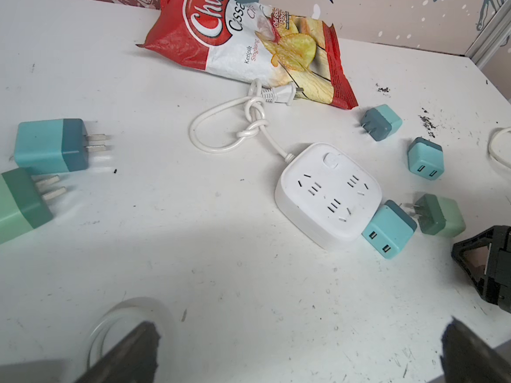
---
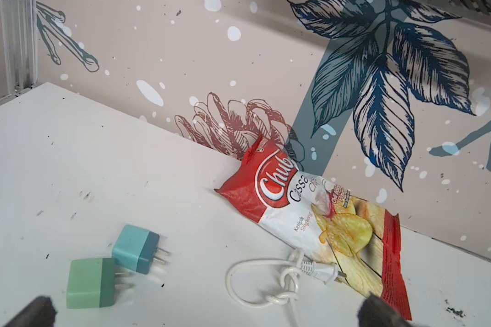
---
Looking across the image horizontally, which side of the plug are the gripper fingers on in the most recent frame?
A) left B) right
B)
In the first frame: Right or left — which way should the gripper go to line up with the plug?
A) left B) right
A)
